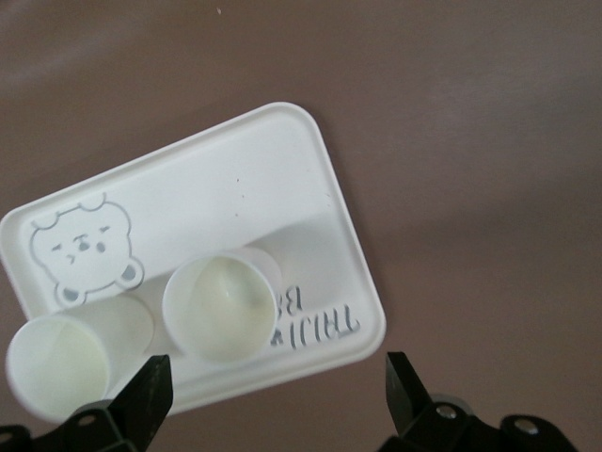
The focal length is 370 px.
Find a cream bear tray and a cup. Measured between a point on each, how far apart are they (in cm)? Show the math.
Cream bear tray: at (249, 181), depth ≈ 31.1 cm
Cup: at (220, 310), depth ≈ 28.8 cm
Gap in the image plane ≈ 10.7 cm
Depth gap = 31.1 - 28.8 = 2.3 cm
Distance = √(gap in the image plane² + depth gap²) = √(10.7² + 2.3²) = 10.9 cm
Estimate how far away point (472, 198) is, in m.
0.294
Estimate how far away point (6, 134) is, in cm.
33.4
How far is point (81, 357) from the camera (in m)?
0.284
